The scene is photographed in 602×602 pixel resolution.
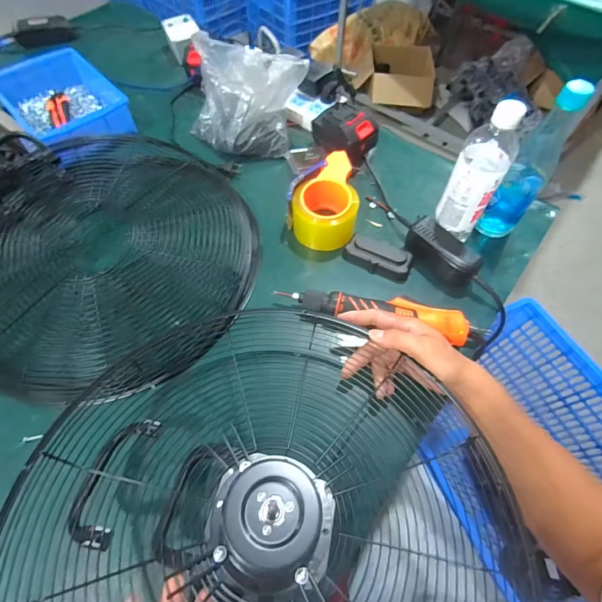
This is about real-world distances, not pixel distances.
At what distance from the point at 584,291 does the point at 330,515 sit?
1.36 meters

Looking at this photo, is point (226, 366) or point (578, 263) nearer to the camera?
point (226, 366)

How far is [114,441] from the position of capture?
1.262ft

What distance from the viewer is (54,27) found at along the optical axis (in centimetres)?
82.7

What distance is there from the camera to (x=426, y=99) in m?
1.76

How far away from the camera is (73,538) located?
0.35 metres

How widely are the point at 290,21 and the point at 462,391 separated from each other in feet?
7.36

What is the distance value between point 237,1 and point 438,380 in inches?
96.79

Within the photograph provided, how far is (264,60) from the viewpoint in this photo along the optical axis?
597 millimetres

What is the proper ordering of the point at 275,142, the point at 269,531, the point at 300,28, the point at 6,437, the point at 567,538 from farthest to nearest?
1. the point at 300,28
2. the point at 275,142
3. the point at 6,437
4. the point at 567,538
5. the point at 269,531

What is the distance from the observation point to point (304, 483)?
0.33 meters

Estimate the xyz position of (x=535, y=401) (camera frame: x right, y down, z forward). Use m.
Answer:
(0.675, 0.288, 1.021)

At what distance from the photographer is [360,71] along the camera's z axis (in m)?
1.97

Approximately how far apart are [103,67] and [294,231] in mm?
668

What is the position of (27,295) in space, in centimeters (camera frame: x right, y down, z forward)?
(-36.3, -0.7, 47.1)

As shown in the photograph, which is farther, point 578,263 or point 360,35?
point 360,35

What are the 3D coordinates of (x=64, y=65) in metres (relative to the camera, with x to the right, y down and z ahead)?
(-0.485, -0.483, 0.728)

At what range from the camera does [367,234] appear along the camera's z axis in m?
0.60

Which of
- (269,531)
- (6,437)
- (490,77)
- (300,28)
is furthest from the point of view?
(300,28)

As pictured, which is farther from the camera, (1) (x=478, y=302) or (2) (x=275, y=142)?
(2) (x=275, y=142)

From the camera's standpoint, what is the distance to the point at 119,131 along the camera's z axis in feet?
2.21

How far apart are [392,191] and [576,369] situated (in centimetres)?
65.0
